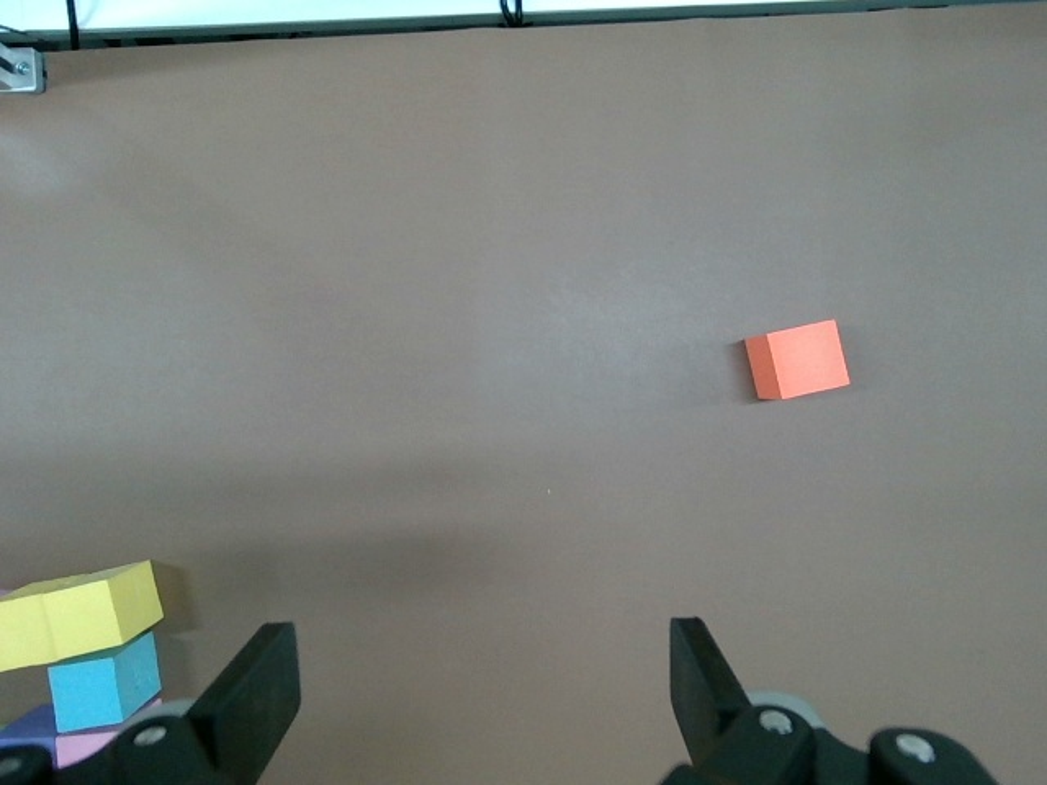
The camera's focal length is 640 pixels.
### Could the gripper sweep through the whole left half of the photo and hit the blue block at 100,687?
Yes.

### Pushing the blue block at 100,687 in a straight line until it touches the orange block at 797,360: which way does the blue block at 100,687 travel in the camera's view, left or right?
Right.

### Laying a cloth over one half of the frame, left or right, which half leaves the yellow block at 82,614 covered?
Left.

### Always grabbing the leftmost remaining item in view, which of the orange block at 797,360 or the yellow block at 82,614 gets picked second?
The orange block.

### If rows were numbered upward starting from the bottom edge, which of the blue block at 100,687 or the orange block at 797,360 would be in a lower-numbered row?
The blue block.

